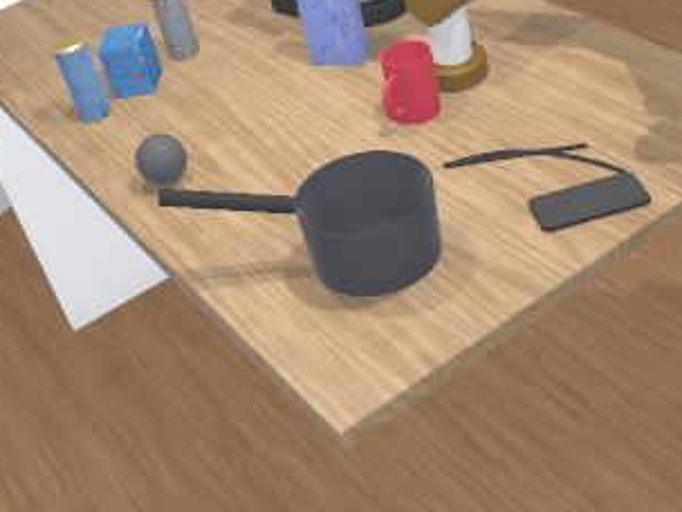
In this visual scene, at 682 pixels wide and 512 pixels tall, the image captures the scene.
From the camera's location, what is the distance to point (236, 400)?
231.0 centimetres

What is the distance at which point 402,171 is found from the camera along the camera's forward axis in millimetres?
1334

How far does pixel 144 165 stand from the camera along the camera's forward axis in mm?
1500

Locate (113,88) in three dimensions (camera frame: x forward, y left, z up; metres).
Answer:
(1.755, 0.373, 0.274)

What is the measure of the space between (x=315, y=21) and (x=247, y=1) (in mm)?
333

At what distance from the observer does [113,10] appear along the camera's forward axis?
2045mm

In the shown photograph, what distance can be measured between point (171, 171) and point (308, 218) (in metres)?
0.276

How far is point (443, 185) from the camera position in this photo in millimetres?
1411

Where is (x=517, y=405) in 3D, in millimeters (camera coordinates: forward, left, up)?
(2141, -356, -301)

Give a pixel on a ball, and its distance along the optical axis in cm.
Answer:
[160, 158], 149.4 cm

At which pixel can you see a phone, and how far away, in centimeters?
[588, 200], 131.3 centimeters

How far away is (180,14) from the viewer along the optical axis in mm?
1779

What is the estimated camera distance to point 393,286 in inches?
49.64

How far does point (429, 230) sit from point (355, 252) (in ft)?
0.317

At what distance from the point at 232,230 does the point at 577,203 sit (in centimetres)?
45.5

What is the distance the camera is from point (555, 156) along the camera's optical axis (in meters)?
1.408
